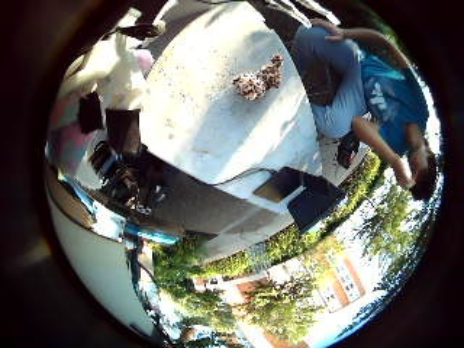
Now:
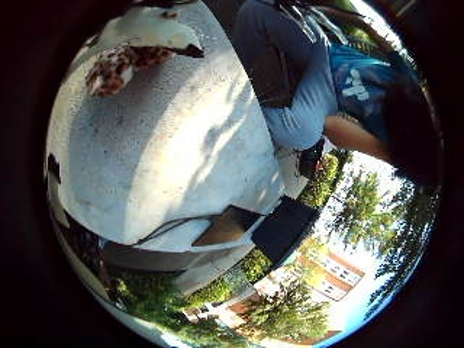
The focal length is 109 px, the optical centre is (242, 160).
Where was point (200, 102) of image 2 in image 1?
[282, 106]
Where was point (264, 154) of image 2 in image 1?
[310, 137]
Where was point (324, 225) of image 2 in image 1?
[351, 228]
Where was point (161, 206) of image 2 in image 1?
[252, 157]
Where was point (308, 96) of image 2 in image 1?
[343, 99]
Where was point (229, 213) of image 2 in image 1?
[283, 174]
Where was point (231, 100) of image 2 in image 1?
[296, 105]
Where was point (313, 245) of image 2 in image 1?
[335, 246]
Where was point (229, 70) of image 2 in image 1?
[297, 88]
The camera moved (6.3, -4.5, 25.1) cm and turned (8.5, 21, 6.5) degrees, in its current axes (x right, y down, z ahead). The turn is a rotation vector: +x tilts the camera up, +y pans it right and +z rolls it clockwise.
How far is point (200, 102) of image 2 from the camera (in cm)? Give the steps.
In image 1: (282, 106)
Lens distortion: too large to triangulate
Depth by eye ≈ 18.5 cm
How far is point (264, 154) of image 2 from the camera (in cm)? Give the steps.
In image 1: (310, 137)
Lens distortion: too large to triangulate
Depth by eye ≈ 39.8 cm
